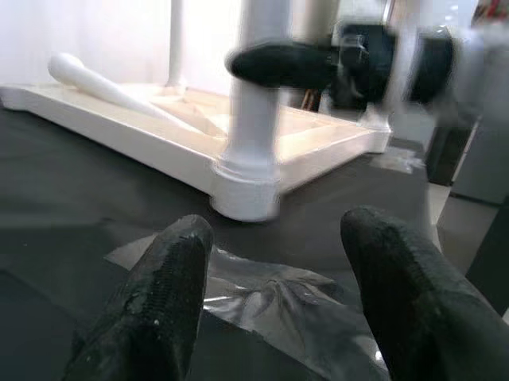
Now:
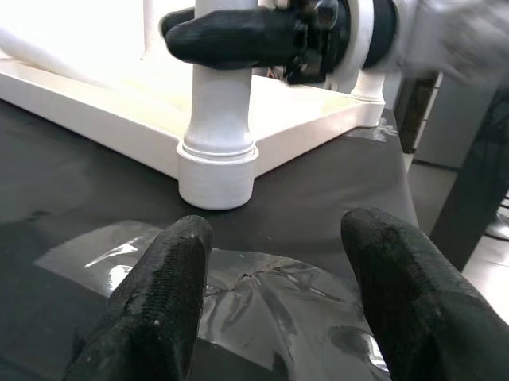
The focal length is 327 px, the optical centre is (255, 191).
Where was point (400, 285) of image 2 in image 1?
on the gripper
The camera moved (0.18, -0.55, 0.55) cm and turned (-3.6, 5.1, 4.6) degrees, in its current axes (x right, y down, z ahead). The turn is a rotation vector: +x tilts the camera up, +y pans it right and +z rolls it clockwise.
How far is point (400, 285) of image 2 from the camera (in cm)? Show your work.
Same point in image 1: it moves with the camera, so can't triangulate
Depth ≈ 6.8 cm
